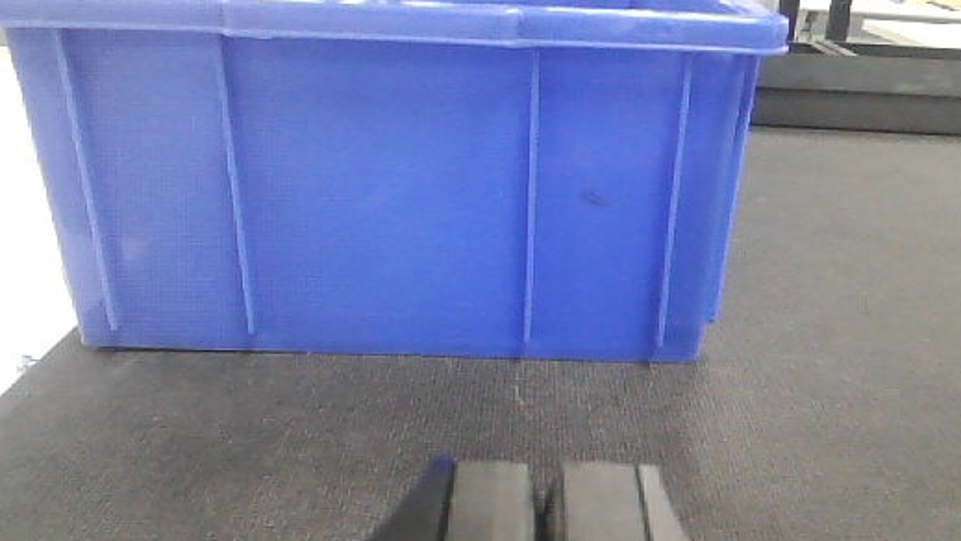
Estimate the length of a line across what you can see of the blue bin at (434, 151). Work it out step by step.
Physical size ≈ 32.3 cm
Edge pixels: (35, 141), (741, 160)
Size in pixels = √((741 - 35)² + (160 - 141)²) = 706 px
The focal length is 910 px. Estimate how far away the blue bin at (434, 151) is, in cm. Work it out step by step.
Distance from the camera = focal length · physical size / size in pixels = 910 · 32.3 / 706 = 41.6 cm
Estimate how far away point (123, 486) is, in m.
0.358
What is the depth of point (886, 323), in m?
0.535
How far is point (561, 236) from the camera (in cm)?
43.5
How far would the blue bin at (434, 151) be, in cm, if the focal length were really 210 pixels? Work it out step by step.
Distance from the camera = focal length · physical size / size in pixels = 210 · 32.3 / 706 = 9.6 cm
